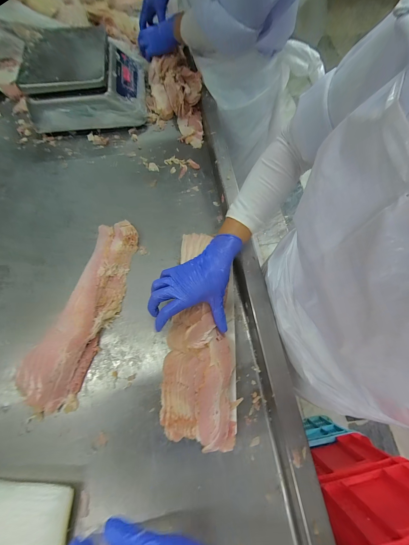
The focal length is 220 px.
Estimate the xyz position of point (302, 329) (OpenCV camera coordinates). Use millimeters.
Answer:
(120, 70, 266)

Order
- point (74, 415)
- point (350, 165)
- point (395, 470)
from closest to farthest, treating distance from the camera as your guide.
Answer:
point (350, 165) → point (74, 415) → point (395, 470)

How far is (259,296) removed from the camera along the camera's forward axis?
1.247 ft

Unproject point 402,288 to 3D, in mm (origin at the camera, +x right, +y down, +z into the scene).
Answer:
(122, 10, 135)

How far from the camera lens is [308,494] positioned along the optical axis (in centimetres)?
28.6

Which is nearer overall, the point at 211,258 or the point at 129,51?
the point at 211,258

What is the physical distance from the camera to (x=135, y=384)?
0.36 meters

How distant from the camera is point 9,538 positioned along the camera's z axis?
27.8 centimetres

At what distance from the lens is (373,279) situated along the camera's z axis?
14.8cm

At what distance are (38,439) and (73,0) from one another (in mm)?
1119

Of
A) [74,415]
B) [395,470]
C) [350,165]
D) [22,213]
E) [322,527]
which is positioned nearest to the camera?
[350,165]

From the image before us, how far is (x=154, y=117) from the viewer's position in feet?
1.86

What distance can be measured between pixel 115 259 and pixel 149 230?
9.4 centimetres

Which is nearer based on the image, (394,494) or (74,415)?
(74,415)

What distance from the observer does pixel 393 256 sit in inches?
5.36

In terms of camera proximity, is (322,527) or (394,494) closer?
(322,527)

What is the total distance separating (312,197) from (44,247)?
0.50 metres

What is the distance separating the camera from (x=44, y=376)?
1.092 feet

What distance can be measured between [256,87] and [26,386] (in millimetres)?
801

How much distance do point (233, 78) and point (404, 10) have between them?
53.5 centimetres

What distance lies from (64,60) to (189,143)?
13.22 inches

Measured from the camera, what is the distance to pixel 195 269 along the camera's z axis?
348 millimetres

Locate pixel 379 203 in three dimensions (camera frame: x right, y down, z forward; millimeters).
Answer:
(112, -44, 140)
